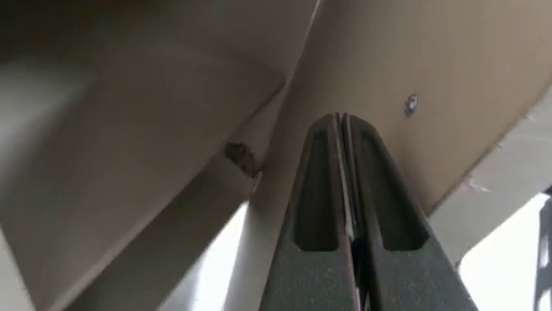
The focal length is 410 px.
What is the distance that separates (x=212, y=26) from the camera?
479 mm

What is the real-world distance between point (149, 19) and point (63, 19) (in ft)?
0.280

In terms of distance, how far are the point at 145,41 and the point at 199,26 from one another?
0.243 feet

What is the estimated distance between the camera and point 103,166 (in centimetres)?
33.3

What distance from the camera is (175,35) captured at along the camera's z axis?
1.525ft

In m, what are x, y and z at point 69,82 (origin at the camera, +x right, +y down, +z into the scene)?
(-0.182, -0.065, 0.374)

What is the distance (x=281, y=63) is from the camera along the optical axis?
0.466 m

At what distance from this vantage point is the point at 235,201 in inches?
25.24

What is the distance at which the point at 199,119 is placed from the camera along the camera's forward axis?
395 mm

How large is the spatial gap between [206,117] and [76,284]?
18.5cm

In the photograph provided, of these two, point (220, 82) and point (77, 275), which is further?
point (220, 82)

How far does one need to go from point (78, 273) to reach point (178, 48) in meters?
0.261

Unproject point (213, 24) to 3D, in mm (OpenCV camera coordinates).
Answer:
(-72, -153, 476)

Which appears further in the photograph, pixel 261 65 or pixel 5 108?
pixel 261 65

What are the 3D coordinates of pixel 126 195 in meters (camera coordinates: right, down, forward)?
(-0.114, 0.030, 0.323)

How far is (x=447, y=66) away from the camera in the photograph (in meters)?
0.117

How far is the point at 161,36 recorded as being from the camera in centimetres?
45.5

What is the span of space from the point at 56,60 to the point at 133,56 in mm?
68

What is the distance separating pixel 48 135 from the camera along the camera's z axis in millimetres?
334

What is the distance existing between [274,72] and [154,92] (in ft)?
0.464

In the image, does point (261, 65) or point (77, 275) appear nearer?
point (77, 275)
